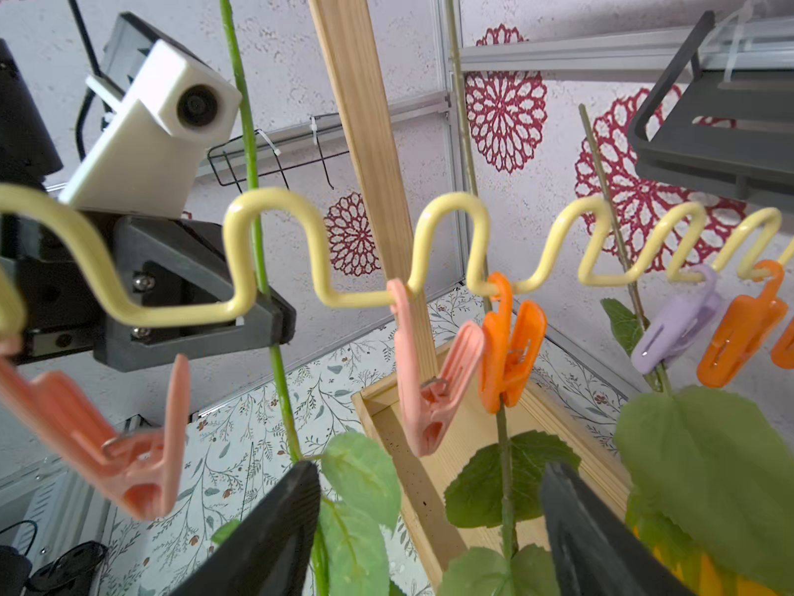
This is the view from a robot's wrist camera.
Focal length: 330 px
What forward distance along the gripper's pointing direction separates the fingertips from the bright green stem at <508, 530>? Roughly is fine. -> 3 cm
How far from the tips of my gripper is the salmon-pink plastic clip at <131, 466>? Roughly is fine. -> 9 cm
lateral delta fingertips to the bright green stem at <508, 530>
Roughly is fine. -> right 4 cm
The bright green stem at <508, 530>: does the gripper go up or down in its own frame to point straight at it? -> down
